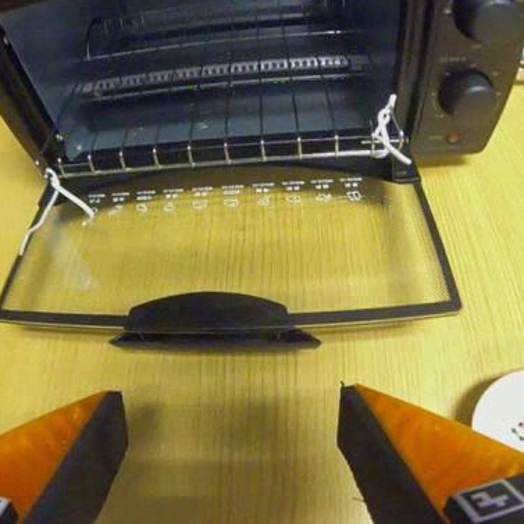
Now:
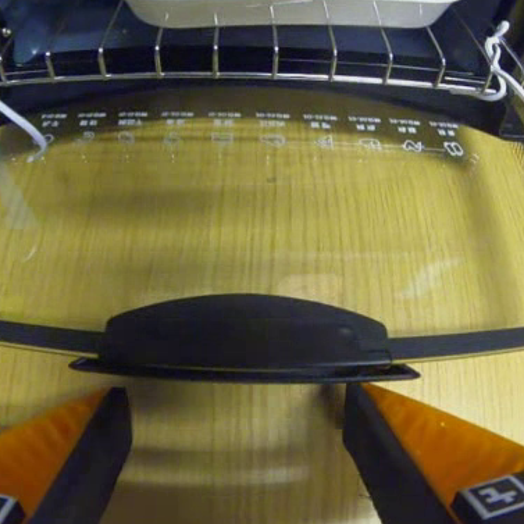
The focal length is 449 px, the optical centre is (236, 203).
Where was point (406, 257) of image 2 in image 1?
[336, 276]
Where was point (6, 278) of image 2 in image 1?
[70, 299]
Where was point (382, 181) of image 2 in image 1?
[320, 224]
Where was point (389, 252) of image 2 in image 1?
[321, 272]
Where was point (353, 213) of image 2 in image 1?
[297, 248]
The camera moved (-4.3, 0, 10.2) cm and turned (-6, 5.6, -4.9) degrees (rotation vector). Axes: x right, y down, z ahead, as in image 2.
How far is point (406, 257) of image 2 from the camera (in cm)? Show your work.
Same point in image 1: (336, 276)
Lens distortion: too large to triangulate
Depth by eye: about 18.1 cm
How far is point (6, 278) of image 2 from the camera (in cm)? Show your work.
Same point in image 1: (70, 299)
Lens distortion: too large to triangulate
Depth by eye: about 18.1 cm
